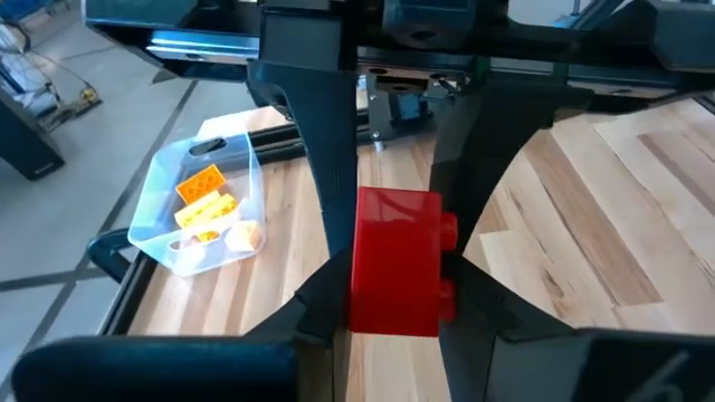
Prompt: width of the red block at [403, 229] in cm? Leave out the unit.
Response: 1.9

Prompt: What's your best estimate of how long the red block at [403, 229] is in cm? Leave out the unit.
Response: 3.1

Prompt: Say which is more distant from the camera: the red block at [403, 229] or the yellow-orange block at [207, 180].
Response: yellow-orange block

